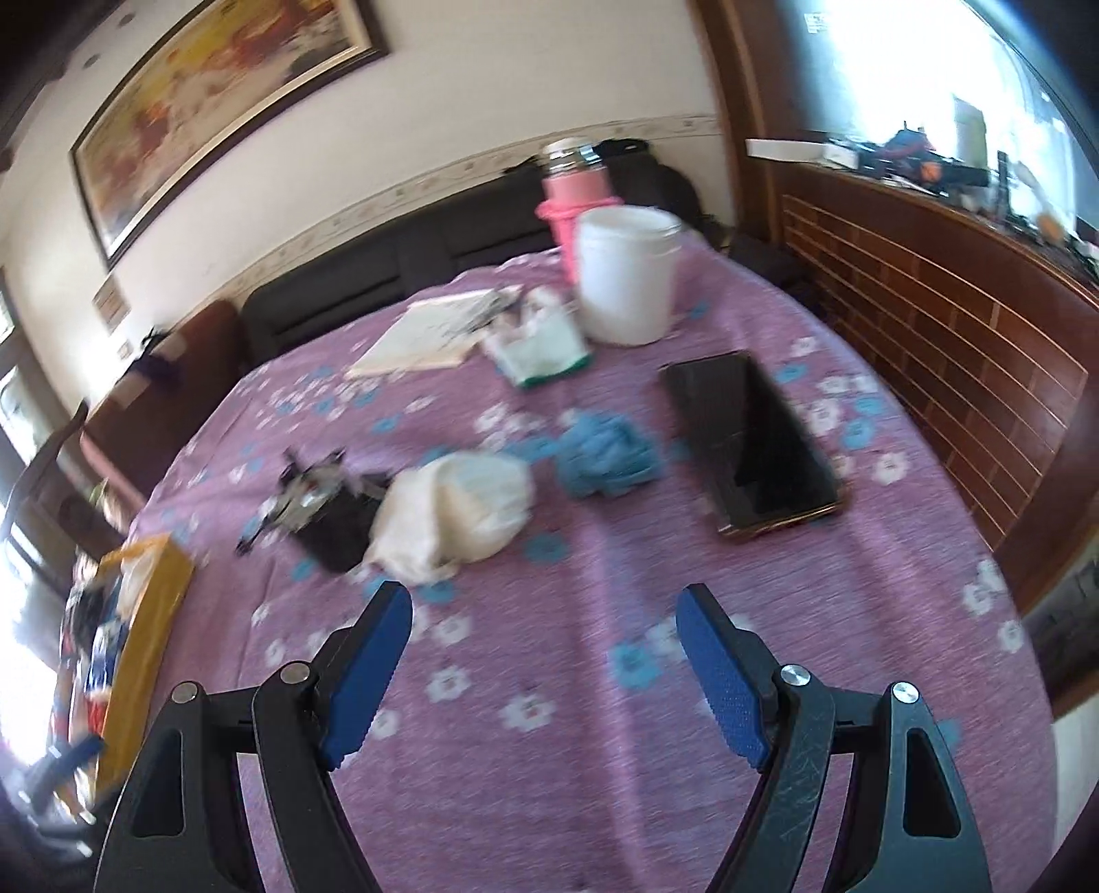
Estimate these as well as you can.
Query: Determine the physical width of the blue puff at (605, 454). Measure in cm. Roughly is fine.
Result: 6
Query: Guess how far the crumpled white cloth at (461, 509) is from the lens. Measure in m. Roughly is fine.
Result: 0.22
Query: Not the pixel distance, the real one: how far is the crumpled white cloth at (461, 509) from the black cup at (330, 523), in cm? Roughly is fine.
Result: 9
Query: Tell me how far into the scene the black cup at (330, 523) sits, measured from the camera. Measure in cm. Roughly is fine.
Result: 23
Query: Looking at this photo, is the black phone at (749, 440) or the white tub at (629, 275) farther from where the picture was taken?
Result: white tub
